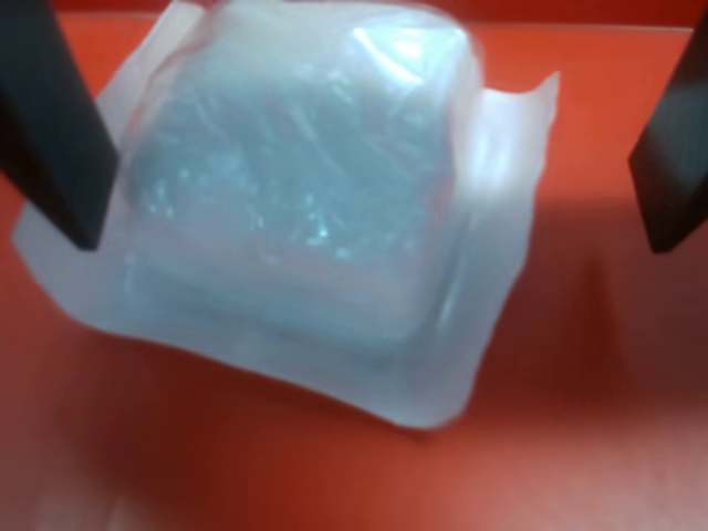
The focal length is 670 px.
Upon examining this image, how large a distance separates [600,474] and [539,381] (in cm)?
1.5

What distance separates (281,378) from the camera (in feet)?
0.35

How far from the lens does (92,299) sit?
114 mm

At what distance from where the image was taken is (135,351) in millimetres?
111

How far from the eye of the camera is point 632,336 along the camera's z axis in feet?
0.35

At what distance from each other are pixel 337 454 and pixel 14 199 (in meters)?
0.08

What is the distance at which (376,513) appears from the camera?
95mm

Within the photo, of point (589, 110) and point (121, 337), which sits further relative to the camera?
point (589, 110)

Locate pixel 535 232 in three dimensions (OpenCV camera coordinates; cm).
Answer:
(3.2, -0.5, 11.9)

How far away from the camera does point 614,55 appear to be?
14.2cm

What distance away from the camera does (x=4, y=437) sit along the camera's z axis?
0.10 m

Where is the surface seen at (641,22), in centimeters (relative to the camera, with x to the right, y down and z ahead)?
(6.1, -5.0, 14.5)

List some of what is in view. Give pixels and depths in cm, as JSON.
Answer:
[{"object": "bandage packet", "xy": [299, 199], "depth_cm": 9.7}, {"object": "red box", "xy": [599, 420], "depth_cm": 10.0}]

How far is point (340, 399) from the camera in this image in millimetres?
104

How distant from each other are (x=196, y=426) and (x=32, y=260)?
0.04 meters

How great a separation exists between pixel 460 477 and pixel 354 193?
0.04 metres

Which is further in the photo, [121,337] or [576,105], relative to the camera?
[576,105]
